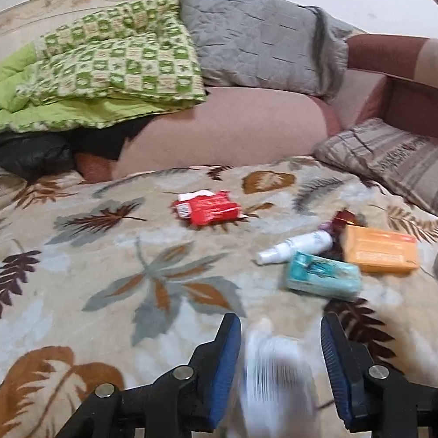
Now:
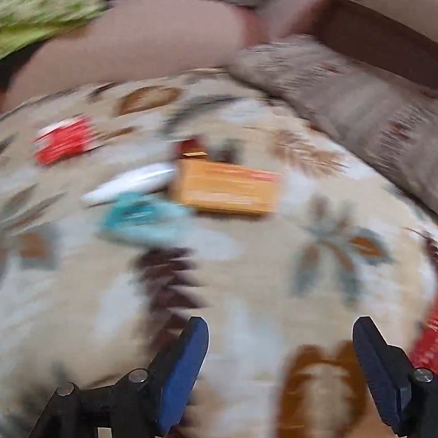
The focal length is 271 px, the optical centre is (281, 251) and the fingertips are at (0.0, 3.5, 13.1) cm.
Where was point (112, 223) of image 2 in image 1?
[300, 276]
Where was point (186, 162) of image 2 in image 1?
[351, 228]
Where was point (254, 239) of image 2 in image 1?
[409, 289]
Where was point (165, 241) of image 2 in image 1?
[350, 290]
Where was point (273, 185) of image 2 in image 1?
[416, 246]
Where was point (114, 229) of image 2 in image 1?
[302, 281]
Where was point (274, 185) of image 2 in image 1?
[416, 246]
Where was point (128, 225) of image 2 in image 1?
[314, 278]
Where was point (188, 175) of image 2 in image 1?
[355, 238]
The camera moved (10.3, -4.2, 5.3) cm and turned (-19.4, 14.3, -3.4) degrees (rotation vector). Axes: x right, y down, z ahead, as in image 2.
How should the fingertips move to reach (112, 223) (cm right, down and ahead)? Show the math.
Same point in image 1: (300, 276)
Lens distortion: too large to triangulate
Estimated depth ≈ 20.6 cm
Right of the camera ≈ -15.0 cm
Down from the camera ≈ -2.5 cm
From the fingertips = (right, down, depth) − fingertips = (-15.0, -2.5, 20.6) − (0.0, 3.5, 13.1) = (-15.0, -6.0, 7.5) cm
Is that point where the fingertips would close? no
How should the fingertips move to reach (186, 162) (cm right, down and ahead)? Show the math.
Same point in image 1: (351, 228)
Lens distortion: too large to triangulate
Estimated depth ≈ 24.5 cm
Right of the camera ≈ -9.4 cm
Down from the camera ≈ -8.7 cm
From the fingertips = (right, down, depth) − fingertips = (-9.4, -8.7, 24.5) − (0.0, 3.5, 13.1) = (-9.4, -12.2, 11.4) cm
Is that point where the fingertips would close? no
